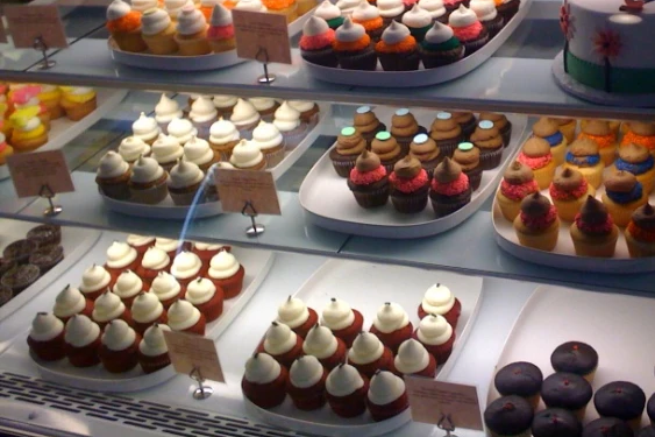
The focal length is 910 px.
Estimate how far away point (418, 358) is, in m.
2.502
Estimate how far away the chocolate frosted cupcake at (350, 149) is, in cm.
275.8
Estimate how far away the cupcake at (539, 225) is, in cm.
225.4
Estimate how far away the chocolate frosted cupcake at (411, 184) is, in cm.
249.6
